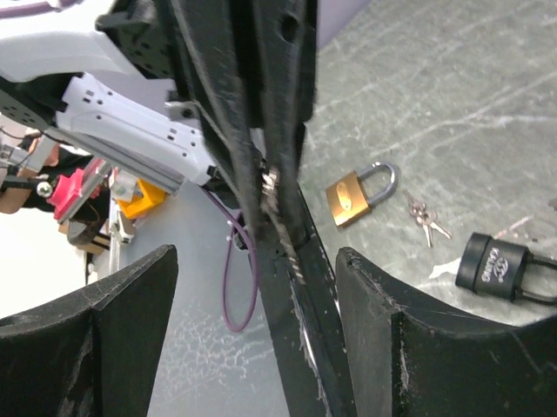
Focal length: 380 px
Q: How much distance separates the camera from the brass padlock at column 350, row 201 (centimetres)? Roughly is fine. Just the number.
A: 51
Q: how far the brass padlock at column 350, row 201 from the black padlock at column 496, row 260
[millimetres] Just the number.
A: 200
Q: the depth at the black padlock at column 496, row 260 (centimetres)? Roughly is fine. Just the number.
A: 34
